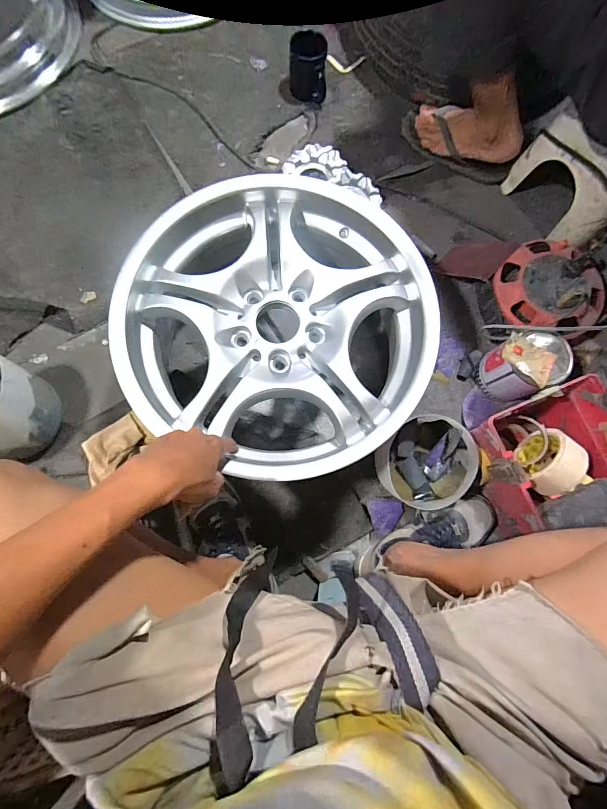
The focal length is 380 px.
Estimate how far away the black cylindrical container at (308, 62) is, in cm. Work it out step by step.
Edges: (309, 29), (306, 104)
Physical size ≈ 16.1 cm
Size in the image = √((309 − 306)² + (104 − 29)²) = 75 px
Distance = focal length × physical size / size in the image = 380 × 16.1 / 75 = 81.6 cm
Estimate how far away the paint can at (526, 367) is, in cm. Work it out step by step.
Edges: (478, 384), (569, 344)
Physical size ≈ 17.5 cm
Size in the image = √((569 − 478)² + (384 − 344)²) = 99 px
Distance = focal length × physical size / size in the image = 380 × 17.5 / 99 = 67.2 cm
